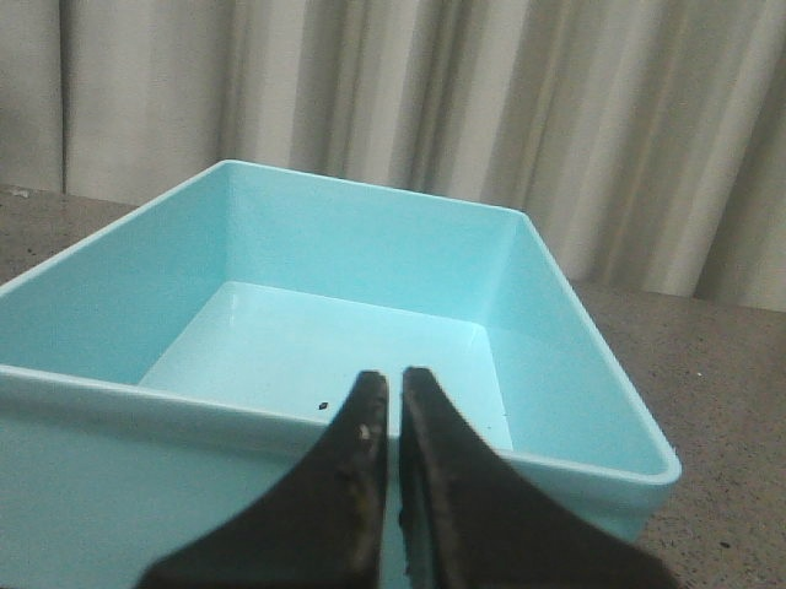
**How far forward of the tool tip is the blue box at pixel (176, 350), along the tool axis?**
Looks like 0.249 m.

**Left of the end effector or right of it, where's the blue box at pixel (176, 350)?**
The answer is left.

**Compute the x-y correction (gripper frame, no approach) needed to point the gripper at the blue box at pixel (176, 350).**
Move 0.135 m to the left and 0.111 m down.

